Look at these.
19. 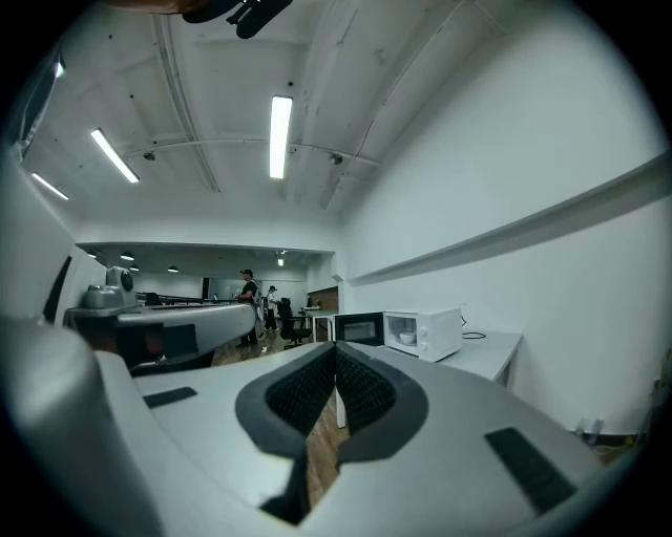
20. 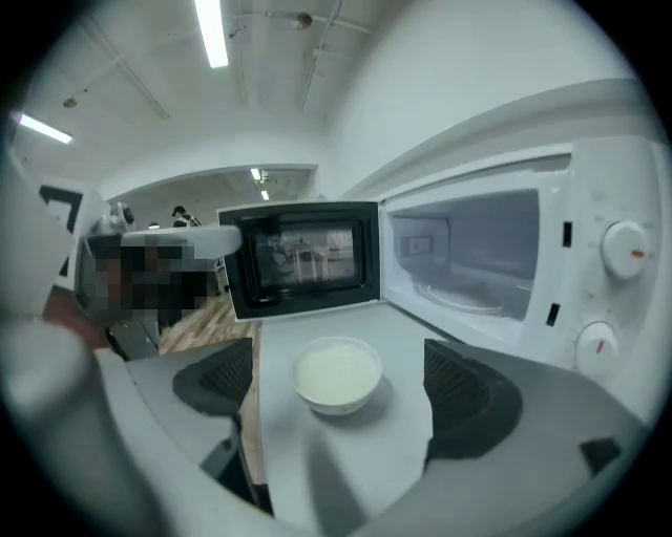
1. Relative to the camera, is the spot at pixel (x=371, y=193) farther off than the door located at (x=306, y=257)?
yes
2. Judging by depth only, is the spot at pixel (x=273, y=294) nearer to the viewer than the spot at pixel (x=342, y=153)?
yes
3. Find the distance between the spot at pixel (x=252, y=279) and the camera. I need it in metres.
0.31m
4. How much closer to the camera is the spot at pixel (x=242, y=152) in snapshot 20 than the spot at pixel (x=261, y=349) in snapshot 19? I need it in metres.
0.98m
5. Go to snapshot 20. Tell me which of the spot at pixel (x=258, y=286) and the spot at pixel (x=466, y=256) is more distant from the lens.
the spot at pixel (x=466, y=256)
